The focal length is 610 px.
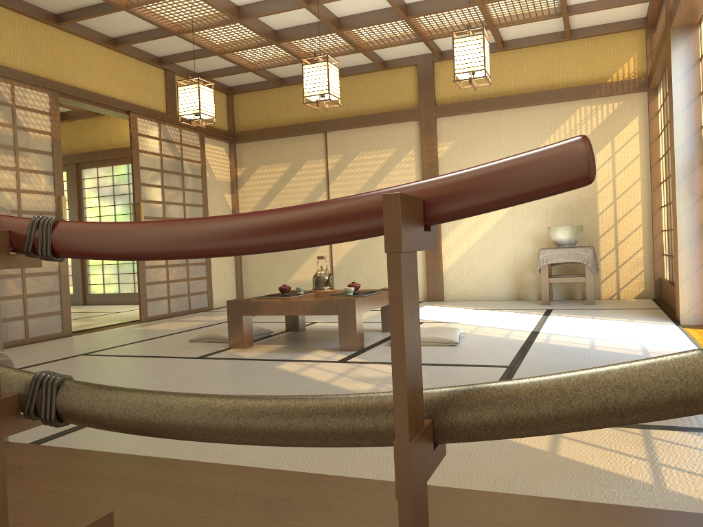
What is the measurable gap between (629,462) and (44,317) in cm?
504

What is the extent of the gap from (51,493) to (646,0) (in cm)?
634

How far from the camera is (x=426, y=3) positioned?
5826mm

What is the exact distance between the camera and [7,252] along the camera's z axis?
983 millimetres

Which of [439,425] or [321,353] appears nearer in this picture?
[439,425]

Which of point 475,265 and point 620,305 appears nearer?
point 620,305

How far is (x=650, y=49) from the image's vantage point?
6432 millimetres

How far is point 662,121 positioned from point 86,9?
18.4 ft

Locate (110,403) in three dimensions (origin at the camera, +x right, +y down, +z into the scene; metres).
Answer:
(-0.36, 0.21, 0.92)

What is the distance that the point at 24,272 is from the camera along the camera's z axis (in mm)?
5206

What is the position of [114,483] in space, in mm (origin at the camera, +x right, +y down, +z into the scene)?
(-581, 539, 1491)

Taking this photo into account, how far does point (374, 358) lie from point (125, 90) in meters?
4.54

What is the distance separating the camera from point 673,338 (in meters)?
3.96

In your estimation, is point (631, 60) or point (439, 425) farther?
point (631, 60)

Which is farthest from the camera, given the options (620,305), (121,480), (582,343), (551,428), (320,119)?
(320,119)

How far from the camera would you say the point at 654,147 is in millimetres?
6452

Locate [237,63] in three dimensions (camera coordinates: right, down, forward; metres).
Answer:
(-1.33, -2.32, 7.07)

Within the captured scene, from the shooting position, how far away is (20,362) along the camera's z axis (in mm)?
4214

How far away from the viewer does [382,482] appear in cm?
142

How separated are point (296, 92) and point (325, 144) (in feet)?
2.62

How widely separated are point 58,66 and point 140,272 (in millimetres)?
2166

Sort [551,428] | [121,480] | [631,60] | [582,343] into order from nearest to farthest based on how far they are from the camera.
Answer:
[551,428] < [121,480] < [582,343] < [631,60]

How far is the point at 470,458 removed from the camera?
6.31ft
